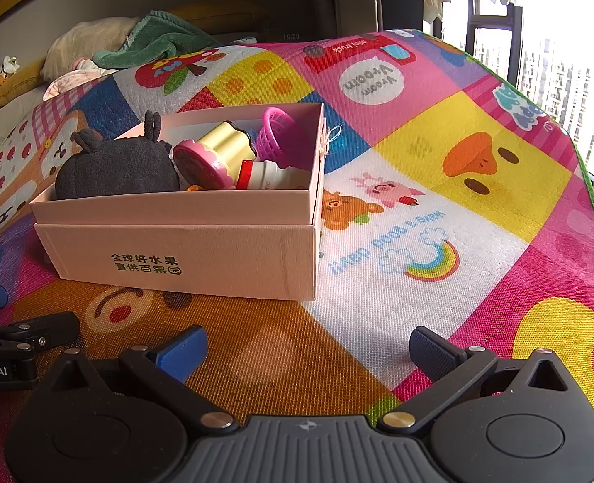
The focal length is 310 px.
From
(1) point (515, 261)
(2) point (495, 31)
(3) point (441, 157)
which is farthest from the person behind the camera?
(2) point (495, 31)

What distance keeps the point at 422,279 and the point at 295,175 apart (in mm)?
103

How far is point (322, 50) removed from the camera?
35.3cm

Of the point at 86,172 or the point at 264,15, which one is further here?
the point at 264,15

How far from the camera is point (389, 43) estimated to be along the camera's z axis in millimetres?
379

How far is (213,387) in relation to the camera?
13.2cm

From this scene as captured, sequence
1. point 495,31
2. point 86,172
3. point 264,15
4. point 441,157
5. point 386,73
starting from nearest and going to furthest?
point 86,172 < point 441,157 < point 386,73 < point 264,15 < point 495,31

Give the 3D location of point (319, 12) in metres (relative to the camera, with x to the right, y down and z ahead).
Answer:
(0.054, -0.628, 0.676)

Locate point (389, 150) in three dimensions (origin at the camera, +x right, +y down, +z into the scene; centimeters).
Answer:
(10.3, -10.2, 32.7)

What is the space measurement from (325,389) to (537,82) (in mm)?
2745

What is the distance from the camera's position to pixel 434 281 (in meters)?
0.184

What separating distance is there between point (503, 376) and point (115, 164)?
0.212 m

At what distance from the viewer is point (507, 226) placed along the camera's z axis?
0.779 feet

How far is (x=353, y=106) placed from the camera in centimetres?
33.7

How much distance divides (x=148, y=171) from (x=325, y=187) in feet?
0.551

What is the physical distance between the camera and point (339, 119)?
334 millimetres

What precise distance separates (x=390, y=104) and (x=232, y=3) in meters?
0.796

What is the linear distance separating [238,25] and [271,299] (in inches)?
38.06

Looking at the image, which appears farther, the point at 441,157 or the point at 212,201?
the point at 441,157

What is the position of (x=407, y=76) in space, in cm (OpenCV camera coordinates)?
(14.5, -22.1, 35.1)

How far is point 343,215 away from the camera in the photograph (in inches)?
9.78

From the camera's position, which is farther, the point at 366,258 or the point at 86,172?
the point at 366,258

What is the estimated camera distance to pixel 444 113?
339mm
